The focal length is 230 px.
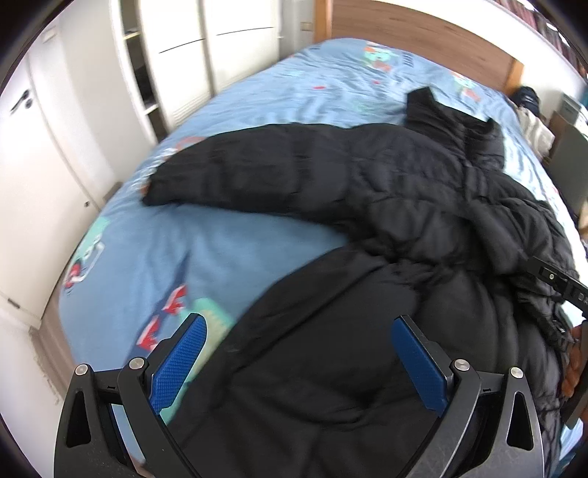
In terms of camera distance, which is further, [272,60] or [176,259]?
[272,60]

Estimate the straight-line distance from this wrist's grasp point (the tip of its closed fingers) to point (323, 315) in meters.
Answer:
0.066

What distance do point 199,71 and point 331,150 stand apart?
989mm

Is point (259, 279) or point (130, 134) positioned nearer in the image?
point (259, 279)

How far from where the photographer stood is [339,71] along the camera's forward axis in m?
0.746

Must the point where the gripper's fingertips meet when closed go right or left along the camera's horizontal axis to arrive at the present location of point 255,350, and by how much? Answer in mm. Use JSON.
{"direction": "left", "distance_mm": 38}

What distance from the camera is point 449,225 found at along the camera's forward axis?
234mm

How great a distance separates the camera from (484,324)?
0.522 ft

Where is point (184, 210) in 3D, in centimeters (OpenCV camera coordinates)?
(-18.5, -6.5, 33.0)

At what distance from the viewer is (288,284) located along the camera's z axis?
21.7 cm

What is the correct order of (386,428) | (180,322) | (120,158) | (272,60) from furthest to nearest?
(272,60) → (120,158) → (180,322) → (386,428)

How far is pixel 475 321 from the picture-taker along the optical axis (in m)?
0.162

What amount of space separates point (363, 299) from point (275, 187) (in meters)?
0.177

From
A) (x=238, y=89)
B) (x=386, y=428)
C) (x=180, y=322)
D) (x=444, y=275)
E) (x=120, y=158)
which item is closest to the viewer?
(x=386, y=428)

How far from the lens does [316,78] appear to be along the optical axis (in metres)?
0.682

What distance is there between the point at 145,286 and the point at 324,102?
0.589m

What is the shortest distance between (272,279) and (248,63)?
1416 millimetres

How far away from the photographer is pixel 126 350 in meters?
0.213

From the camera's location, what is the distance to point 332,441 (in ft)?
0.429

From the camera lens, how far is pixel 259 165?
0.295 m

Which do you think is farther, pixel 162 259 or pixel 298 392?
pixel 162 259

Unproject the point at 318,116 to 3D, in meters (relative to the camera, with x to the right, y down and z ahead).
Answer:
(0.048, -0.318, 0.466)

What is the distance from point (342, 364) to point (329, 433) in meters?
0.061

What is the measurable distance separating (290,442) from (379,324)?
125mm

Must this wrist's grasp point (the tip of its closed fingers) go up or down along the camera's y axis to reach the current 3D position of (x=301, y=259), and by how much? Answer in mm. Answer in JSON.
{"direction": "up", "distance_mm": 25}

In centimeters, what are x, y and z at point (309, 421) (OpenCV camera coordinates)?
(0.9, 13.7, 14.4)

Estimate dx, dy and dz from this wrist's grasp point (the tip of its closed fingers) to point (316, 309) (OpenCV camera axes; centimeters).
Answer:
(1.6, 1.7, 6.4)
